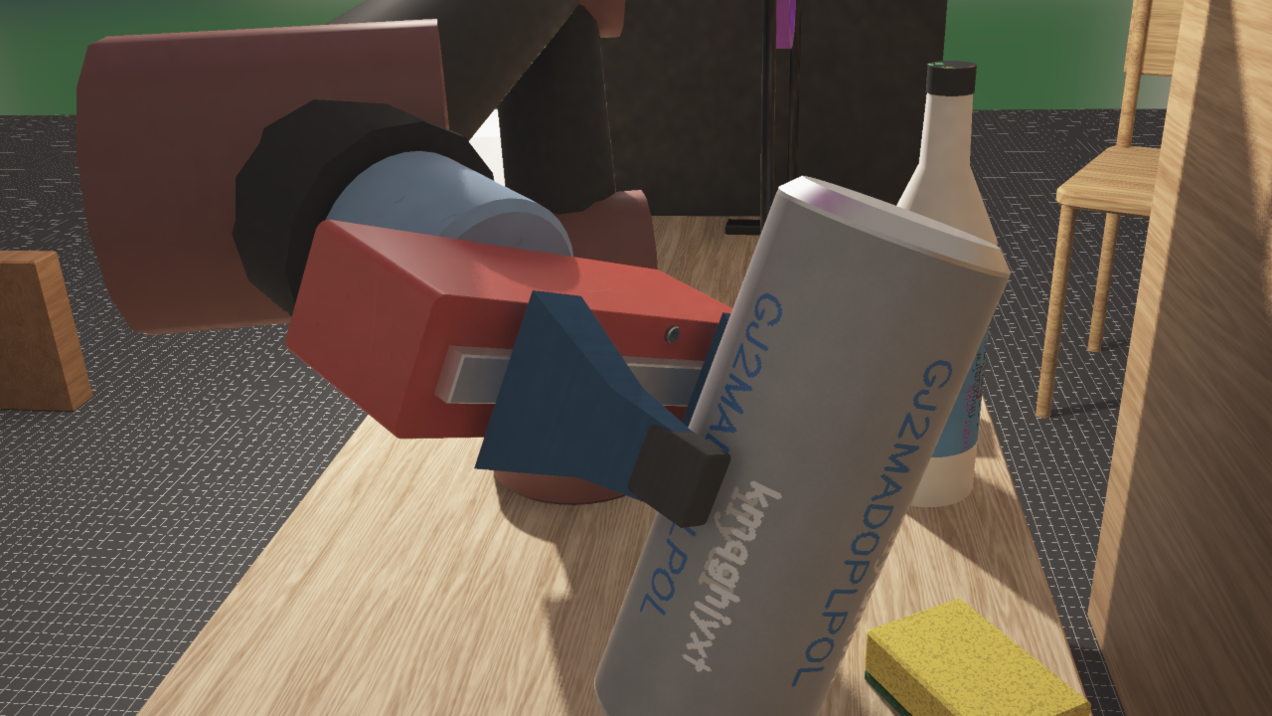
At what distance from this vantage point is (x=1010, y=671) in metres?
0.582

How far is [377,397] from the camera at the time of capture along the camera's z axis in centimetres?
25.6

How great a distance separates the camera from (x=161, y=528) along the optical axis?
1957mm

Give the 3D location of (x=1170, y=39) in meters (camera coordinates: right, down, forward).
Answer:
(1.054, -0.629, 2.217)

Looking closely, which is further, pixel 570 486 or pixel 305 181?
pixel 570 486

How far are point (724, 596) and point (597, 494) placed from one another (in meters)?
0.572

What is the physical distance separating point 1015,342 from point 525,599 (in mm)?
2094

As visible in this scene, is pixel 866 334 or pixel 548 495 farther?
pixel 548 495

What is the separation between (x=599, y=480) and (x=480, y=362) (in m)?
0.038

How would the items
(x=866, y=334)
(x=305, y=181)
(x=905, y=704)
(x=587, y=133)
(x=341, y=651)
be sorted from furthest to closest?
(x=587, y=133)
(x=341, y=651)
(x=905, y=704)
(x=305, y=181)
(x=866, y=334)

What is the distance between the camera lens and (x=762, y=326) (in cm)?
23.5

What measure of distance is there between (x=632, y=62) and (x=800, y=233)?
1217 mm

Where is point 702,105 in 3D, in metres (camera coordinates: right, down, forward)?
(0.083, -0.316, 1.407)

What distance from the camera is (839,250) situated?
224mm

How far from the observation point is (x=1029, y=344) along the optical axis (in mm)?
2561

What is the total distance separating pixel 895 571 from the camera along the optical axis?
726 mm

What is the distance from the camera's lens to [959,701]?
0.563 metres

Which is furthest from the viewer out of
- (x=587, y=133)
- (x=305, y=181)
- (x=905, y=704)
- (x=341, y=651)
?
(x=587, y=133)

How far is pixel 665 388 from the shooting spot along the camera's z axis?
30.6cm

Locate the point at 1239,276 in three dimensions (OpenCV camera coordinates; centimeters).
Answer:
(60.4, -8.1, 112.5)

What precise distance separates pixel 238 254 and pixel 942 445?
1.782 ft

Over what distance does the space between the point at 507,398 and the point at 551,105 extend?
548 mm
